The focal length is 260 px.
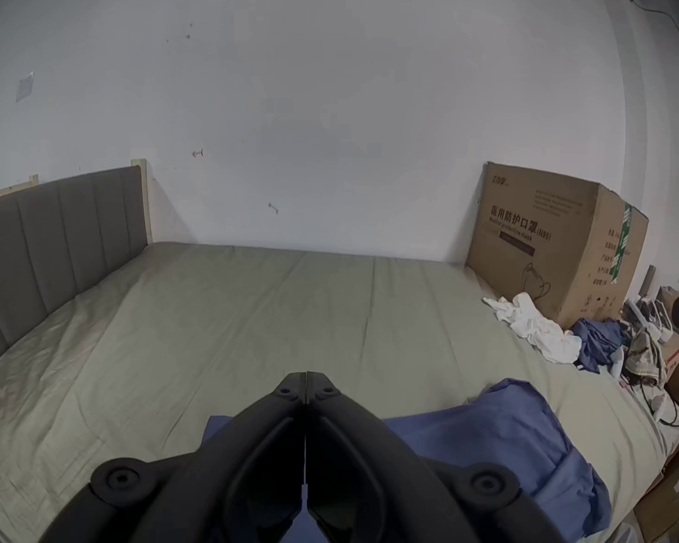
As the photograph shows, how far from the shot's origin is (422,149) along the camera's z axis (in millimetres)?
995

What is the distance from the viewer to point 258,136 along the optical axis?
911mm

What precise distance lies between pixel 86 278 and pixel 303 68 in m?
1.092

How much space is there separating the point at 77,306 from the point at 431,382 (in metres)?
0.917

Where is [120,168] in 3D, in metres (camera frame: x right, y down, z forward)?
(-0.832, -0.399, 0.721)

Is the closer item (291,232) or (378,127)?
(378,127)

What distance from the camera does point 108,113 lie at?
0.735 m

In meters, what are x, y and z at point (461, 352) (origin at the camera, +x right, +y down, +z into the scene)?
(0.298, 0.196, 0.581)

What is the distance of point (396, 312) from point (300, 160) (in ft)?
2.233

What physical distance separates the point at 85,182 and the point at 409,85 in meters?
1.237

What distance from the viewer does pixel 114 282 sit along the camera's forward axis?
2.097 ft

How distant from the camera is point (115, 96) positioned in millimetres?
710

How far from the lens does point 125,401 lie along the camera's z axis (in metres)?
0.311

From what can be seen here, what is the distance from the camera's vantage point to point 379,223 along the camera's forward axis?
1110mm

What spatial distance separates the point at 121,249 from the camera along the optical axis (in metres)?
0.759

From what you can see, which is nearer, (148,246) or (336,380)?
(336,380)

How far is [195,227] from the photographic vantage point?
1.029 meters

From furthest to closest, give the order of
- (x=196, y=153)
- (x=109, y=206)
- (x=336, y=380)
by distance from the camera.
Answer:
(x=196, y=153) > (x=109, y=206) > (x=336, y=380)

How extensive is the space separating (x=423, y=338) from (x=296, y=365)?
320 mm

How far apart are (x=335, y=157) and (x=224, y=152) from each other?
453mm

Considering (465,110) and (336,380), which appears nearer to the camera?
(336,380)

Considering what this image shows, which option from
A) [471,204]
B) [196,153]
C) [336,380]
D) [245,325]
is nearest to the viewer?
[336,380]

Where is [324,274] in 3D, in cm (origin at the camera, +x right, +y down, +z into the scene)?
(-5.2, 1.0, 89.8)
